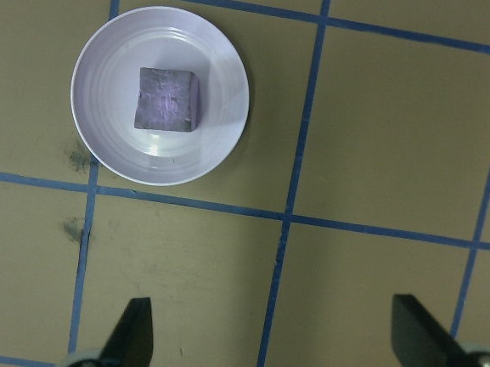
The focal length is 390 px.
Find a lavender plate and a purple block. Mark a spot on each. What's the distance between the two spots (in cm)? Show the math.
Lavender plate: at (211, 142), depth ≈ 46.6 cm
Purple block: at (166, 99), depth ≈ 40.4 cm
Difference in the image plane ≈ 5.8 cm
Depth difference = 46.6 − 40.4 = 6.2 cm
Distance = √(difference in the image plane² + depth difference²) = √(5.8² + 6.2²) = 8.5 cm
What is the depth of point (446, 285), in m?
0.502
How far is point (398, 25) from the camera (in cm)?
46.3
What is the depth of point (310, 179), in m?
0.482
